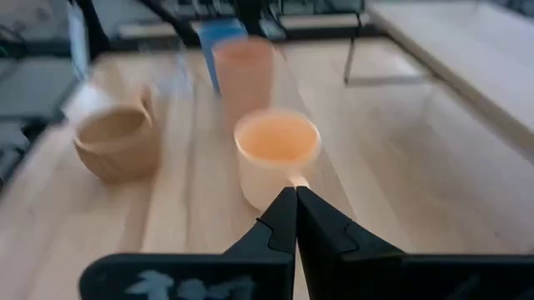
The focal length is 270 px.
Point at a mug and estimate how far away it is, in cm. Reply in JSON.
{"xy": [277, 137], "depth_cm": 31.2}
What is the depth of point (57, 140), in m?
0.40
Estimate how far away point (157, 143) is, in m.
0.35
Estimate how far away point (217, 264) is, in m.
0.03
